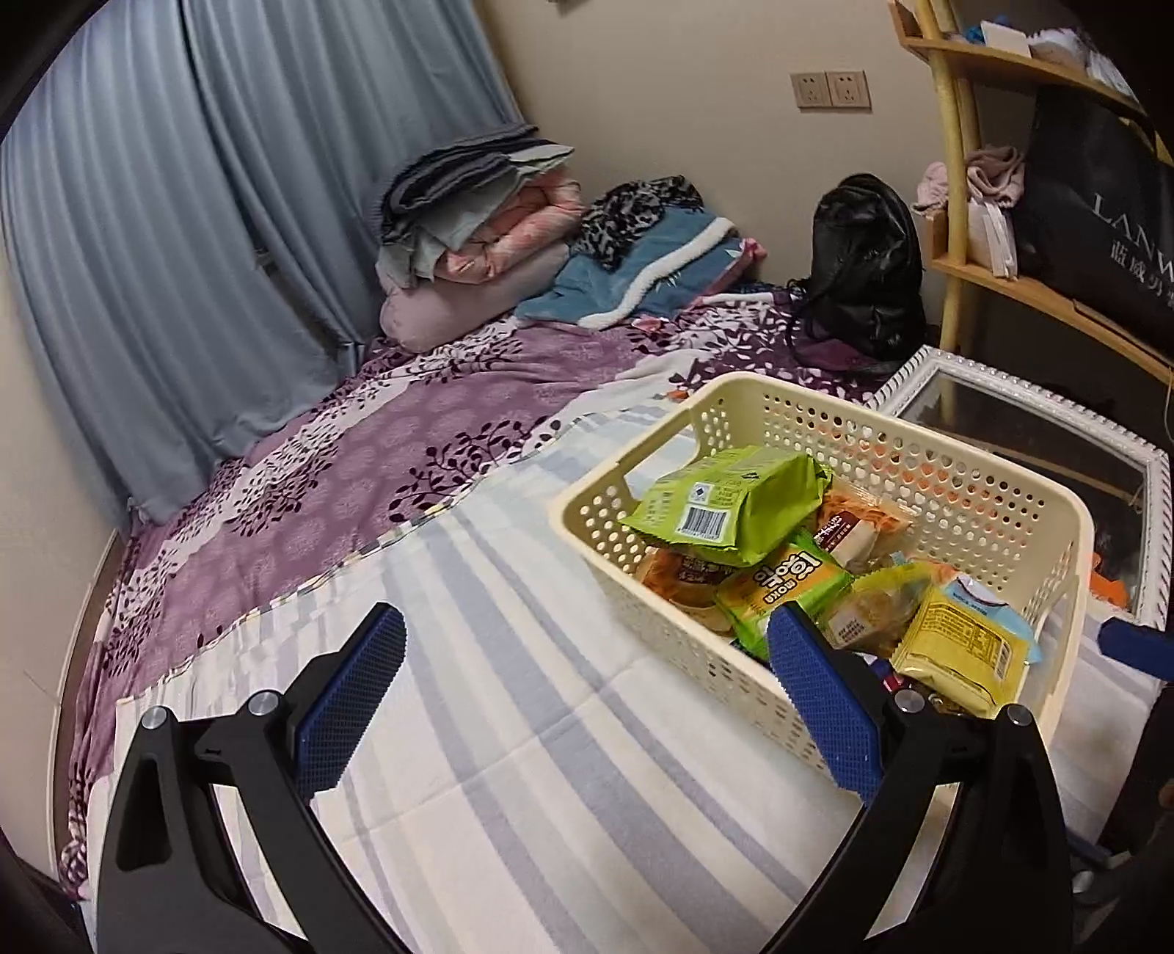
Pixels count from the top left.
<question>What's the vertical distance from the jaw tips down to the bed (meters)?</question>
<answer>0.16 m</answer>
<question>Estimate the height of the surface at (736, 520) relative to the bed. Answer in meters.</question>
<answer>0.11 m</answer>
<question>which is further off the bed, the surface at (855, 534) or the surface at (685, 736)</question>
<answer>the surface at (855, 534)</answer>
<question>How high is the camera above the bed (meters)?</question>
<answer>0.26 m</answer>
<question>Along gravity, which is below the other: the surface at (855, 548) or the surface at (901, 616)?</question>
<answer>the surface at (855, 548)</answer>
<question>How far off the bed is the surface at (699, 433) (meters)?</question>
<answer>0.09 m</answer>
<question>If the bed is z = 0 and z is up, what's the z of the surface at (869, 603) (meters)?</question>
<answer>0.09 m</answer>
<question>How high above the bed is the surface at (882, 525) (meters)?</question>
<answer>0.05 m</answer>
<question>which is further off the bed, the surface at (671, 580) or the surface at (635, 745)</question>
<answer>the surface at (671, 580)</answer>
